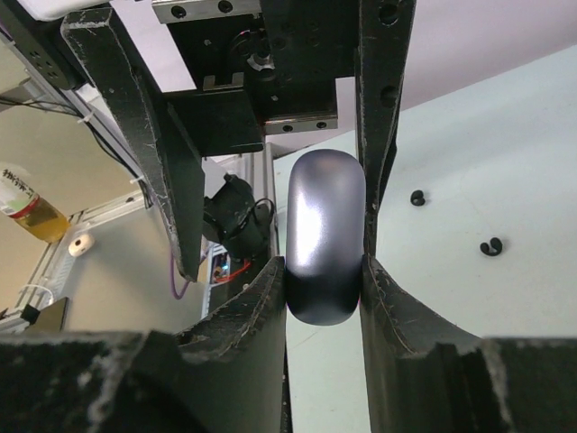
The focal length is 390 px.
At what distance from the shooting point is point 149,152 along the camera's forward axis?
18.2cm

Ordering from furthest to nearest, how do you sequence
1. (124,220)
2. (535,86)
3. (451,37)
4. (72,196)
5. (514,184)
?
1. (72,196)
2. (124,220)
3. (451,37)
4. (535,86)
5. (514,184)

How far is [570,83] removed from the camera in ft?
2.045

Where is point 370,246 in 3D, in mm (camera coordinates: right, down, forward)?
(40, 15, 185)

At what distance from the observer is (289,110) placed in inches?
8.63

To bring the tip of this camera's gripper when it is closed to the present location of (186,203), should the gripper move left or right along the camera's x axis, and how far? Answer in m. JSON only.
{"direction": "left", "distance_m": 0.065}

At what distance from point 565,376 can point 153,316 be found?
68.7 cm

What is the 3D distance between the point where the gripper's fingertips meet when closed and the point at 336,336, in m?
0.371

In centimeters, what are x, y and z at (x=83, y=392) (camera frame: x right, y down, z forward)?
(-1.6, 1.4, 3.3)

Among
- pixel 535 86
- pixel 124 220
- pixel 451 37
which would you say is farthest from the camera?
pixel 124 220

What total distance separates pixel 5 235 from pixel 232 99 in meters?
1.962

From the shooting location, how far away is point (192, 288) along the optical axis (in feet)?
2.173

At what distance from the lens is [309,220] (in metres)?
0.121

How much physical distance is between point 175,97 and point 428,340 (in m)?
0.174

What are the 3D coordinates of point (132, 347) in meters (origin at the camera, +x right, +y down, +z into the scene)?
(-0.013, 0.011, 0.035)

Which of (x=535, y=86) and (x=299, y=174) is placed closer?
(x=299, y=174)

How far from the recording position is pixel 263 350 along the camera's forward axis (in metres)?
0.071

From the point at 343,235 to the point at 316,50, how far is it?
0.316 feet

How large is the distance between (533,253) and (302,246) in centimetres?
44.6

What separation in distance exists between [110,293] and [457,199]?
629mm

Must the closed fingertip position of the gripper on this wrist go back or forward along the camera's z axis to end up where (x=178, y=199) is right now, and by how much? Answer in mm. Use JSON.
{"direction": "forward", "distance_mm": 43}

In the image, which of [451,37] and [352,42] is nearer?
[352,42]

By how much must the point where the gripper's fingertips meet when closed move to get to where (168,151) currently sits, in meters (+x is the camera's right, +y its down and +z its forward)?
(-0.070, -0.048, 0.039)

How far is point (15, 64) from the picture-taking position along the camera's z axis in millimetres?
748

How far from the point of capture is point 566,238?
0.445 metres

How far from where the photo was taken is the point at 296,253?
0.408 feet

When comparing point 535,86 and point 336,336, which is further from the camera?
point 535,86
